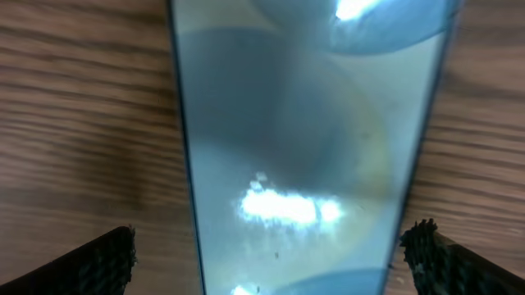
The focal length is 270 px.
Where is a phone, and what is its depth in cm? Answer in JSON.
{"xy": [308, 73], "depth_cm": 8.1}
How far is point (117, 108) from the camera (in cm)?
9.2
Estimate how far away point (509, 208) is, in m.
0.100
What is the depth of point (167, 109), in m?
0.091
